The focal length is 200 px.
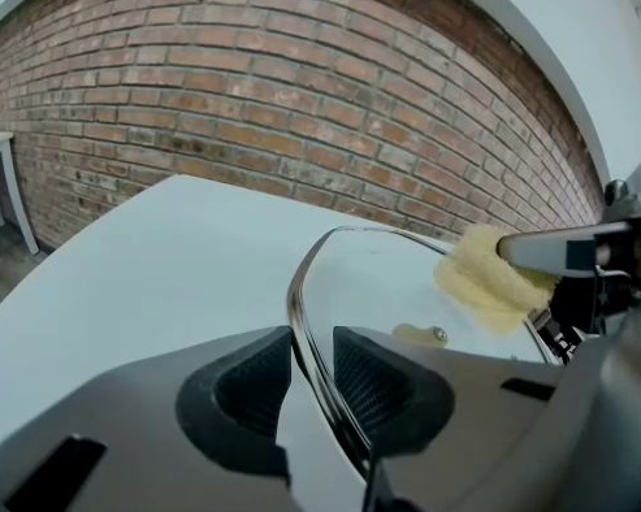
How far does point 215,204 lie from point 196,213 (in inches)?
1.77

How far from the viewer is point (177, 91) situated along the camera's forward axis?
1.037 ft

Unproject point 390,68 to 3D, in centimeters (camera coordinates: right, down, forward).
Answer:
(17.7, -44.4, 33.4)

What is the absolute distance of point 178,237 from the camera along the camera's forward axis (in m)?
0.214

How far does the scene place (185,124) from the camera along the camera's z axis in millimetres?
370

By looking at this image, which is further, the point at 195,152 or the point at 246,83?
the point at 195,152

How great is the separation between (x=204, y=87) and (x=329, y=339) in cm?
57.7

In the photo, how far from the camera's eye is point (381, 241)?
389 mm

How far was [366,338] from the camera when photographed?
0.324 ft

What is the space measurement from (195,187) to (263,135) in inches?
8.53

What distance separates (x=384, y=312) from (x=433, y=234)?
53.1 cm

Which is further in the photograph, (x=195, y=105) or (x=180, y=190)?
(x=195, y=105)

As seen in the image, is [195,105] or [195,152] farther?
[195,152]

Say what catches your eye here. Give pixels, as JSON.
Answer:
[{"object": "sponge", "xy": [485, 282]}]

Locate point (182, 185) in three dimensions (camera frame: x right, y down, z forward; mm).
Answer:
(-268, -132, 314)

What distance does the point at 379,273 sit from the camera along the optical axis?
0.294 meters

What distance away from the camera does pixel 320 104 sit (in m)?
0.383

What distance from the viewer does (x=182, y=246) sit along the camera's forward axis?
0.206m
